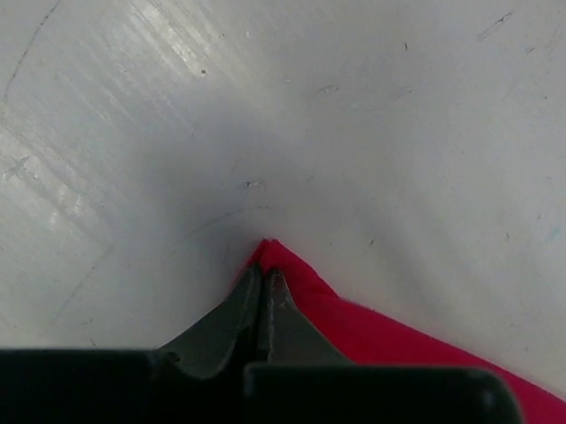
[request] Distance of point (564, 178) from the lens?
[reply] 17.4 centimeters
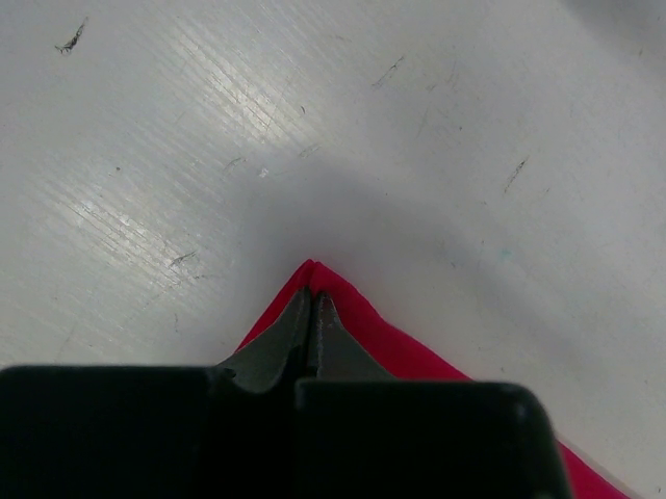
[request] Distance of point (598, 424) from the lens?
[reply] 19.5 centimeters
